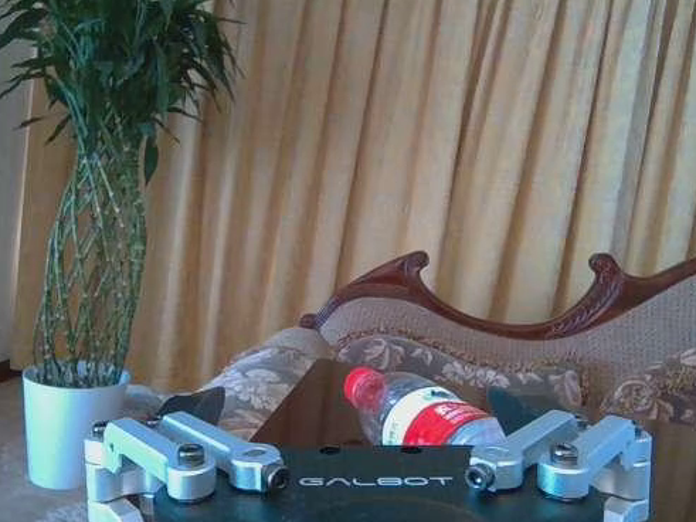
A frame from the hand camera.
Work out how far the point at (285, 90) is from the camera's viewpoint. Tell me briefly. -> Roughly 2.33 metres from the viewpoint.
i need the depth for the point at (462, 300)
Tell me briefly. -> 2.31 metres, roughly.
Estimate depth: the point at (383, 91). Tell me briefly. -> Close to 2.29 metres.
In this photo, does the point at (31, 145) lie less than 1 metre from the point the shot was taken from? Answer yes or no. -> No.
